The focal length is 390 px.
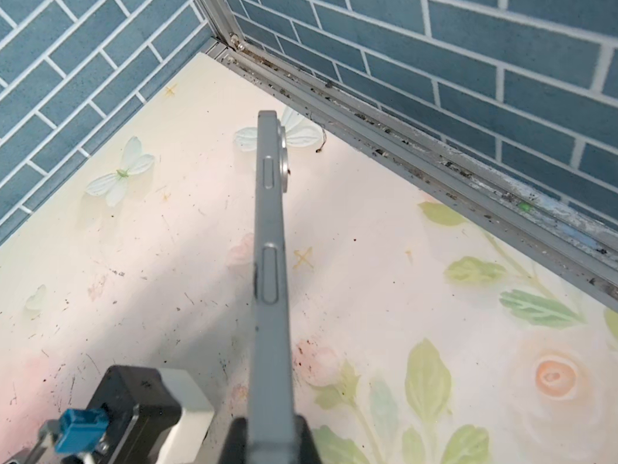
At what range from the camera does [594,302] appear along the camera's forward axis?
30.1cm

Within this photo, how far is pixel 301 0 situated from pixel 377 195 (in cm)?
22.9

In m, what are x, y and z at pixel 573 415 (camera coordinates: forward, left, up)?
(0.276, -0.164, -0.107)

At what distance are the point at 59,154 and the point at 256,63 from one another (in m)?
0.338

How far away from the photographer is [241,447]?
77 millimetres

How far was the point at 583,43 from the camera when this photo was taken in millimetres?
254

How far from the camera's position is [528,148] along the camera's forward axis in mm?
359

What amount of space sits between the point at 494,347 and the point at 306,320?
14.3 centimetres

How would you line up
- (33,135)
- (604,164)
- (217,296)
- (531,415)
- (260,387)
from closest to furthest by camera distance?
(260,387) → (531,415) → (604,164) → (217,296) → (33,135)

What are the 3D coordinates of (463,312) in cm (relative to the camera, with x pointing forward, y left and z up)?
(32.3, -11.5, -5.7)

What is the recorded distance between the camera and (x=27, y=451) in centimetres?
38.5

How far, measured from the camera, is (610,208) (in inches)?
13.31

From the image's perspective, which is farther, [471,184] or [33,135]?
[33,135]

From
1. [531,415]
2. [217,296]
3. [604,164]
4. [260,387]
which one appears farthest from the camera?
[217,296]

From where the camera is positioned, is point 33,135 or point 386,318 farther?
point 33,135

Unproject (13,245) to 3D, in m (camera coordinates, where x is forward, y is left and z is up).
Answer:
(0.545, 0.442, -0.020)

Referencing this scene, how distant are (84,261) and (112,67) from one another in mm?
285

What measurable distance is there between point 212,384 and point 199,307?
0.073 m

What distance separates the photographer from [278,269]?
0.321 feet

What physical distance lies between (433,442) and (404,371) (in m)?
0.046

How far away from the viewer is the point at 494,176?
16.17 inches

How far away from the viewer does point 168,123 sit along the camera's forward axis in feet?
1.807

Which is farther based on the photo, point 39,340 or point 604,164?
point 39,340
